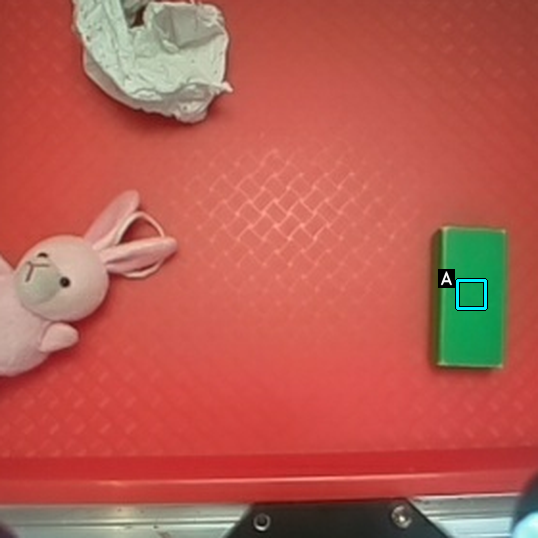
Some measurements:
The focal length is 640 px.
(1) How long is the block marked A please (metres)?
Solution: approximately 0.062 m
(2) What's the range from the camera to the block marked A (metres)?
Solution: approximately 0.280 m
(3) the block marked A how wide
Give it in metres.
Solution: approximately 0.033 m
